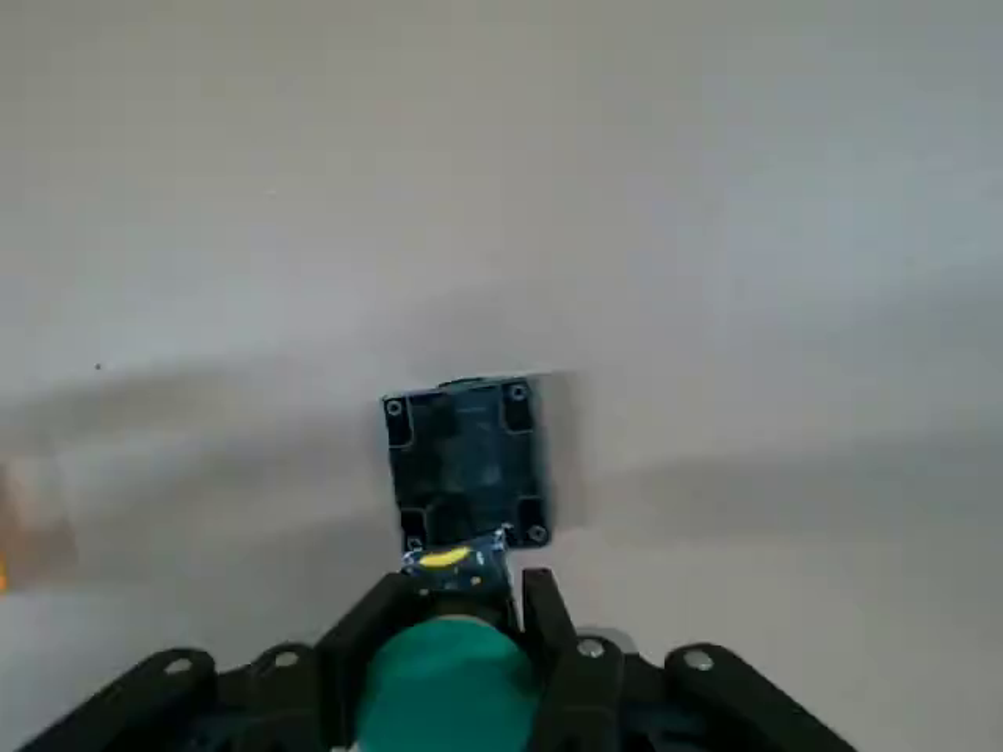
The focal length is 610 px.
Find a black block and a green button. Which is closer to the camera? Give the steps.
Black block: pixel (466, 456), depth: about 27.4 cm
Green button: pixel (453, 676), depth: about 11.6 cm
Comparison: 11.6 < 27.4
Answer: green button
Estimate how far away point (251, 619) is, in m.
0.33
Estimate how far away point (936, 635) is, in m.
0.28
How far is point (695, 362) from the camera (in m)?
0.29
